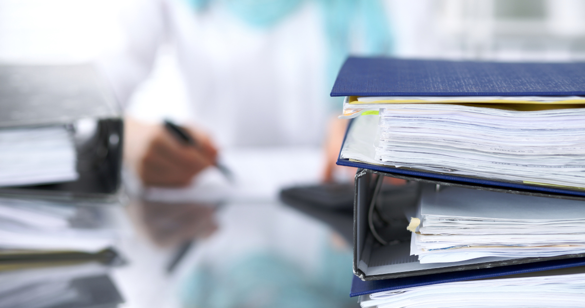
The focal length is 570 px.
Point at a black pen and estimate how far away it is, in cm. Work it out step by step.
Pixel: (193, 143)
Endpoints: (164, 120), (233, 178)
Apparent size = √((233 - 164)² + (178 - 120)²) = 90 px
True size ≈ 12.4 cm
Distance = focal length · true size / apparent size = 570 · 12.4 / 90 = 78.5 cm
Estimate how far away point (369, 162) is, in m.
0.356
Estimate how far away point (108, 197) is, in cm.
47.9
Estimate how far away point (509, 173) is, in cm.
35.2
